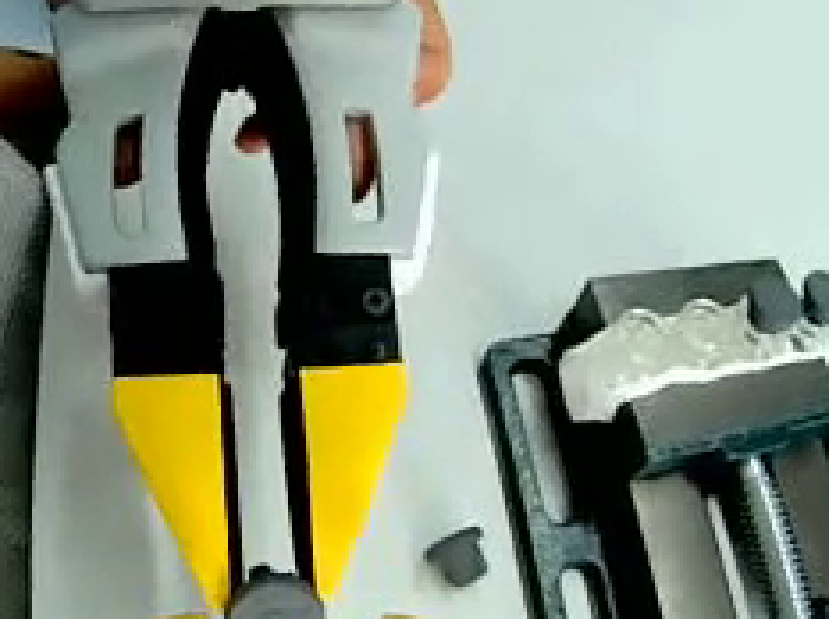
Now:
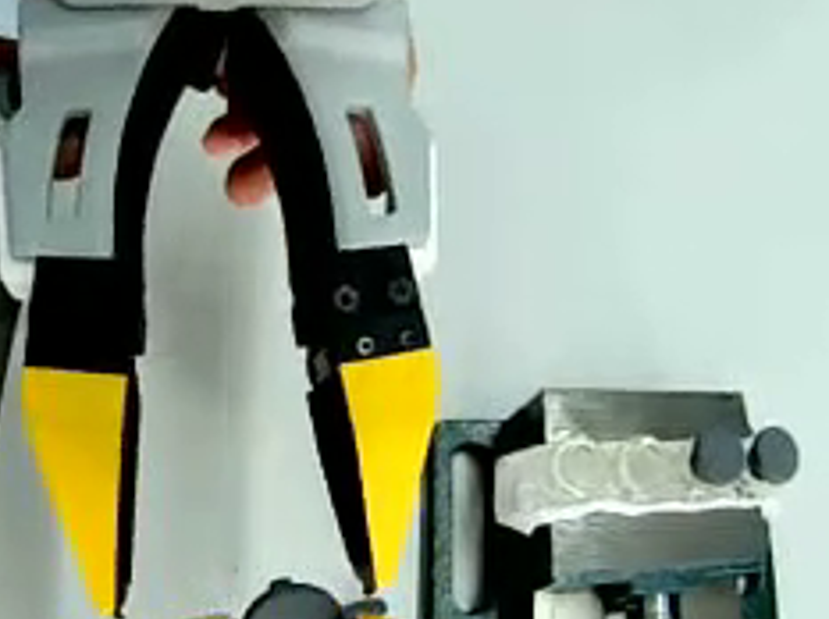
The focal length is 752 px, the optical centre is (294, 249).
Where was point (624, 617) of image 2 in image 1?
[716, 498]
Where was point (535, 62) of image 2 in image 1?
[502, 22]
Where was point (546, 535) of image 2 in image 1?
[629, 414]
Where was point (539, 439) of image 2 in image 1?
[599, 326]
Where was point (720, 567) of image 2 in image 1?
[802, 420]
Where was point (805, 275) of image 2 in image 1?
[802, 167]
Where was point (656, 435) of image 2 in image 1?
[711, 298]
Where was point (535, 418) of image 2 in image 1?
[586, 314]
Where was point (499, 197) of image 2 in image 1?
[497, 141]
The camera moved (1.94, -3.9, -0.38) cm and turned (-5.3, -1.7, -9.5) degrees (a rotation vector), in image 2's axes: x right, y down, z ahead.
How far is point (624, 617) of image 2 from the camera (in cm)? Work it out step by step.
Match in image 1: (716, 498)
Lens distortion: too large to triangulate
Estimated depth ≈ 20.3 cm
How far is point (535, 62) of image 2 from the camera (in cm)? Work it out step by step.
Match in image 1: (502, 22)
Lens distortion: too large to triangulate
Estimated depth ≈ 37.5 cm
